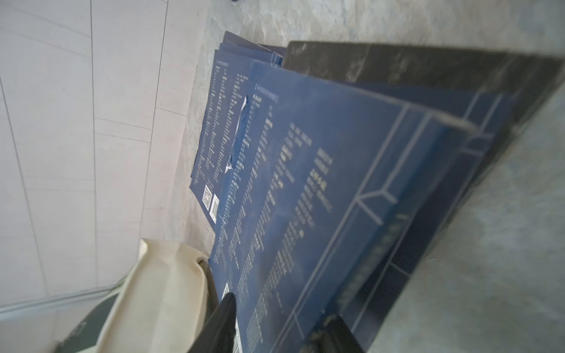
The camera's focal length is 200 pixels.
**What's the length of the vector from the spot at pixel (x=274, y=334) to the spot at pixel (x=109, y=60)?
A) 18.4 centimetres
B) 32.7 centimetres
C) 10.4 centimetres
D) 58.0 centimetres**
D

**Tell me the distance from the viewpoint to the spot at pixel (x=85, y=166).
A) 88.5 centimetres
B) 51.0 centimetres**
B

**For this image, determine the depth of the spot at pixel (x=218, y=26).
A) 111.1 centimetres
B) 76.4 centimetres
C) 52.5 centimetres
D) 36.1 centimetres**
D

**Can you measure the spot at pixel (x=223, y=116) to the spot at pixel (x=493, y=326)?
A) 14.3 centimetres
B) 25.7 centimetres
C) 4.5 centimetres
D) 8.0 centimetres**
B

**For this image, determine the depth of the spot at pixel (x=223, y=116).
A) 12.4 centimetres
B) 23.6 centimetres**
B

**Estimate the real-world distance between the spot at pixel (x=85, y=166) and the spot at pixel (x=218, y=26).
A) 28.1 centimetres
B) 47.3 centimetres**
B

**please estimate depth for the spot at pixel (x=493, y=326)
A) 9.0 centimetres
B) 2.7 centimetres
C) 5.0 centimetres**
A

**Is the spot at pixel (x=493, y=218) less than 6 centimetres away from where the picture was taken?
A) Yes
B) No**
B

